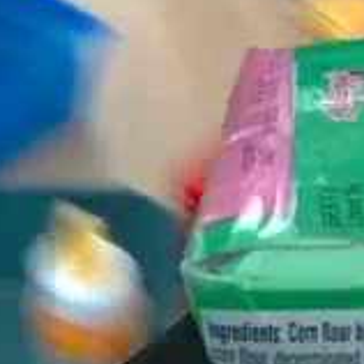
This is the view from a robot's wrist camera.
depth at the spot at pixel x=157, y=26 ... 52.1 cm
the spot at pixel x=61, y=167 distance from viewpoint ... 42.4 cm
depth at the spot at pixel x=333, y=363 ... 8.1 cm
